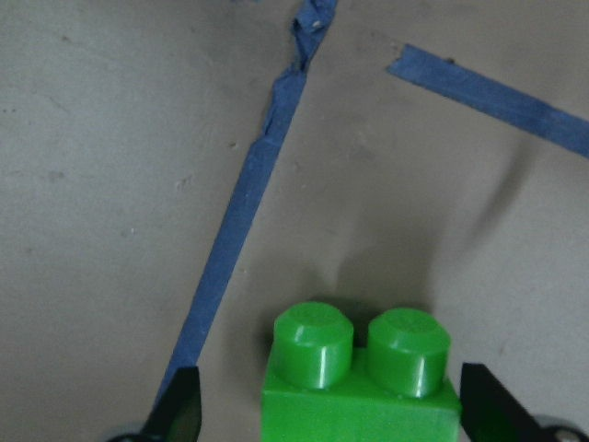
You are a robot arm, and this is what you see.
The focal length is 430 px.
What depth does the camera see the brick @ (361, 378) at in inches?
Approximately 5.5 inches.

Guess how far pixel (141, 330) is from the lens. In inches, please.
Approximately 6.6 inches.

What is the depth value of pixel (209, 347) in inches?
Approximately 6.5 inches.

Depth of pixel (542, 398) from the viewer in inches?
Approximately 6.3 inches.

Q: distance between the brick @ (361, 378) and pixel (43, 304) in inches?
Approximately 5.0 inches.

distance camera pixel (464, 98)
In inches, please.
Approximately 5.3 inches.

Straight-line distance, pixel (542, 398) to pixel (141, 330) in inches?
Approximately 6.1 inches.

